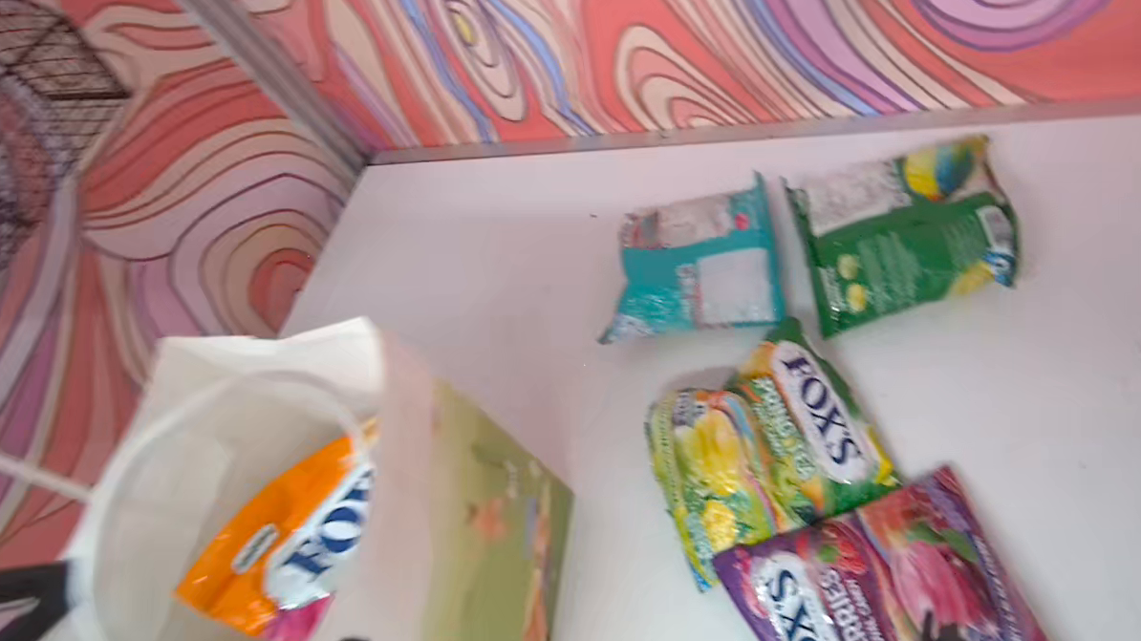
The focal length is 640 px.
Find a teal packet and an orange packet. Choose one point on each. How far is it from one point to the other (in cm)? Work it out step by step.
Teal packet: pixel (702, 277), depth: about 51.4 cm
Orange packet: pixel (263, 576), depth: about 29.9 cm
Offset across the image: about 26.4 cm
Depth offset = 51.4 - 29.9 = 21.5 cm
Total distance = sqrt(offset across the image^2 + depth offset^2) = sqrt(26.4^2 + 21.5^2) = 34.0 cm
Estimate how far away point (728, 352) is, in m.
0.51
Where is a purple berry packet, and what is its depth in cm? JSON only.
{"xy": [836, 591], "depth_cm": 36.6}
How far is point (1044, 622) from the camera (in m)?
0.36
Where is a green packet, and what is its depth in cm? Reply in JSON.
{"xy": [906, 222], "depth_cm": 47.3}
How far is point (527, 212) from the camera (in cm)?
68.2
